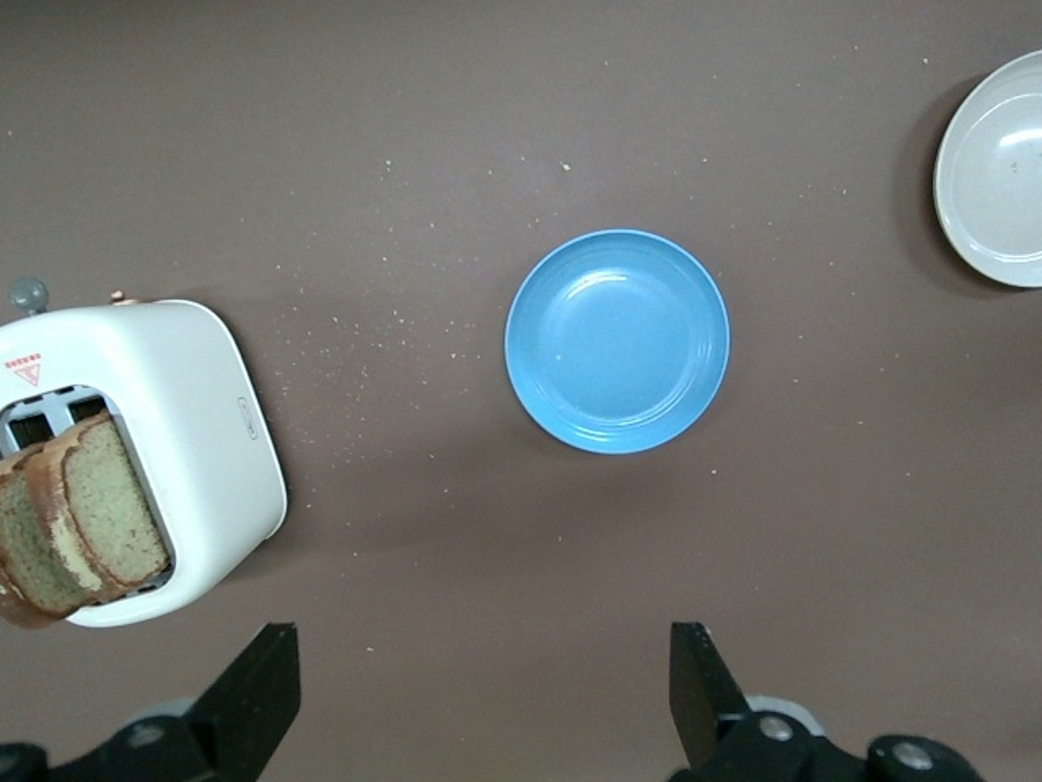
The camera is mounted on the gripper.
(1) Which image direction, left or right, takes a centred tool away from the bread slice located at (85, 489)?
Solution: right
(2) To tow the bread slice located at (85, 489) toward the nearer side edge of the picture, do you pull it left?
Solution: yes
